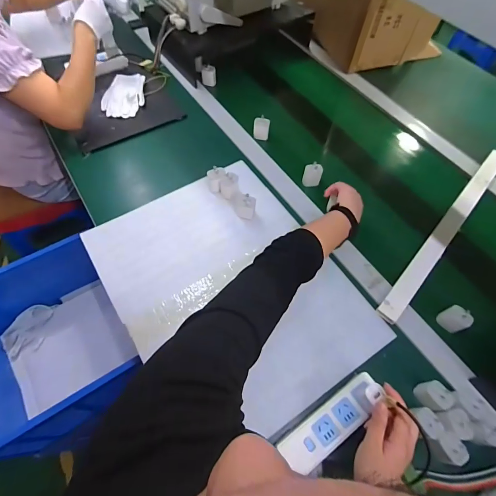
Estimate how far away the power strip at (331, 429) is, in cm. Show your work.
Opposite edges: (285, 459), (375, 382)
Physical size ≈ 18.5 cm
Size in pixels = sqrt((375 - 285)^2 + (459 - 382)^2) = 118 px
Focal length ≈ 310 px
Depth = focal length * physical size / size in pixels = 310 * 18.5 / 118 = 48.6 cm
